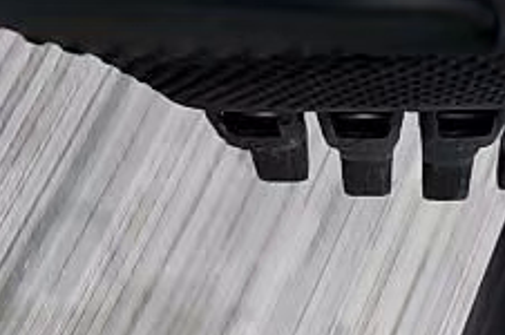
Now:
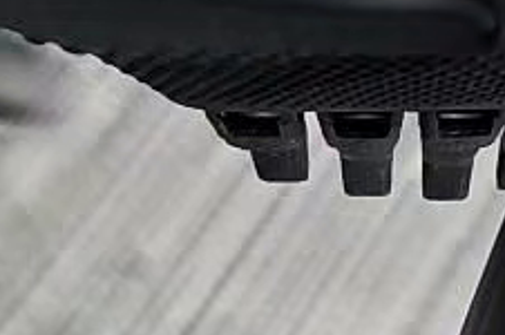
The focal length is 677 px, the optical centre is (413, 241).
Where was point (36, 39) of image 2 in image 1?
on the gripper
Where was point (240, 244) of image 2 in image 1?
[397, 300]
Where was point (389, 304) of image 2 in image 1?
hidden
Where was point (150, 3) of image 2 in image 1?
on the gripper
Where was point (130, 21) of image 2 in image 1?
on the gripper
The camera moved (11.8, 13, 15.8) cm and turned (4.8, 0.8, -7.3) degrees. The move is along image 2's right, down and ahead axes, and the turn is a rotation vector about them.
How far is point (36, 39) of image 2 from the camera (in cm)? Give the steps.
Match in image 1: it moves with the camera, so can't triangulate
Depth ≈ 7.1 cm
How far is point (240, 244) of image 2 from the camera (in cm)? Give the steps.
Match in image 1: (397, 300)
Lens distortion: small
Without the rotation = (397, 300) rotated by (-4.8, -0.8, 7.3) degrees = (376, 354)
Parallax in x = 376 - 240 = 136 px
Pixels from centre = 376 - 413 = -37 px
Depth = (focal length × move right - pixels from centre × move ahead) / parallax = (677 × 11.8 - (-37) × 15.8) / 136 = (7988.6 - (-584.6)) / 136 = 8573.2 / 136 = 63.0 cm
